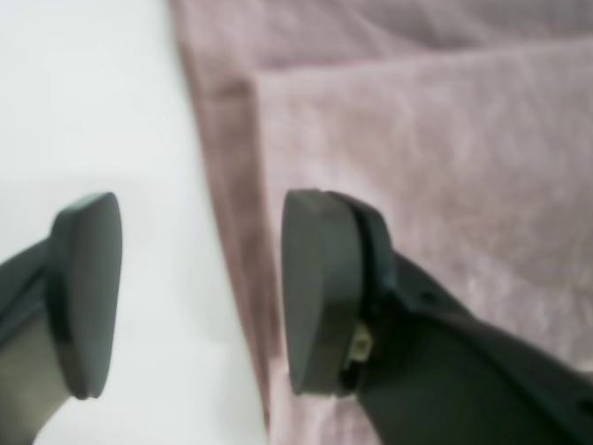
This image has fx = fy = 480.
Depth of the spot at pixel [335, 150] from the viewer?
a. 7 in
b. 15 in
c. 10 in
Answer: a
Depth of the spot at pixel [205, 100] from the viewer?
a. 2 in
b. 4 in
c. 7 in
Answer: c
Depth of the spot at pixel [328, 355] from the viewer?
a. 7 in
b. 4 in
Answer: b
